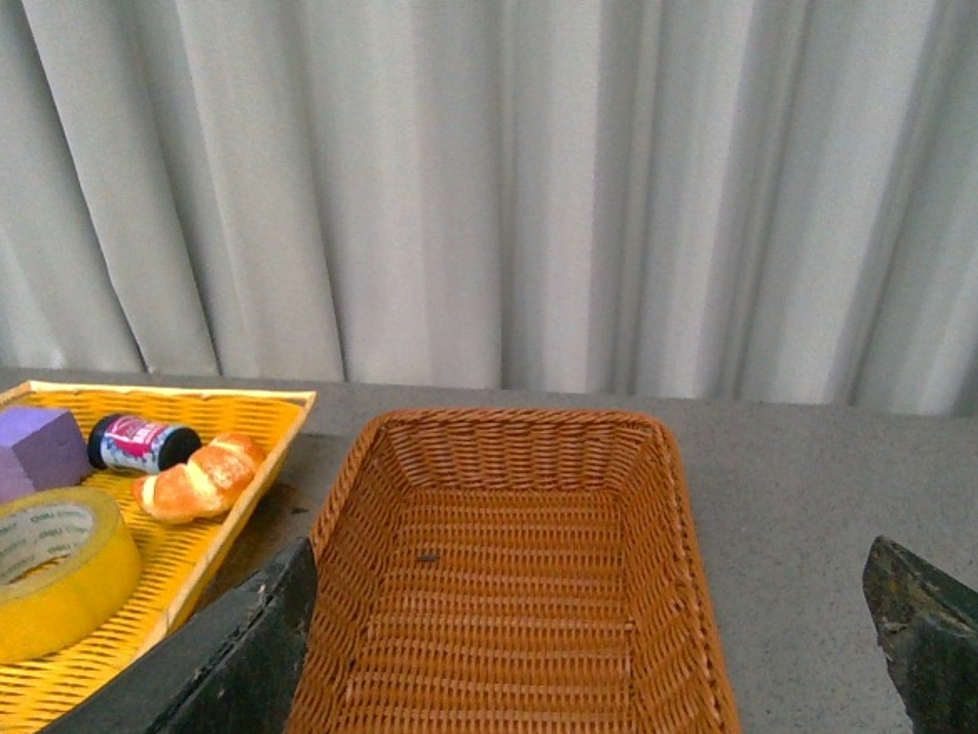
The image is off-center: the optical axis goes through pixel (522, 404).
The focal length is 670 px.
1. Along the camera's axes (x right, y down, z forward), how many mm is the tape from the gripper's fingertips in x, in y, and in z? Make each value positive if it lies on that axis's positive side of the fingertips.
[-298, 103, 297]
